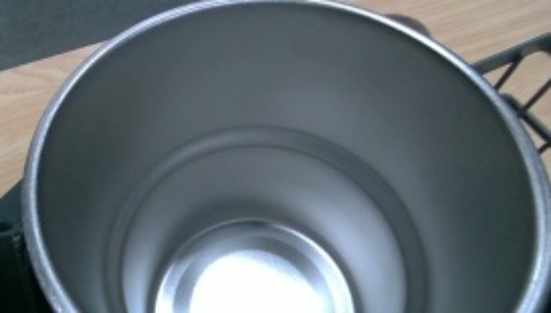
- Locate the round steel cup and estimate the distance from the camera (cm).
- (285, 217), 12.0 centimetres
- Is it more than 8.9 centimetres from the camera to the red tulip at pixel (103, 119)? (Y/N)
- I'd need a view that shows the red tulip, and this one doesn't.
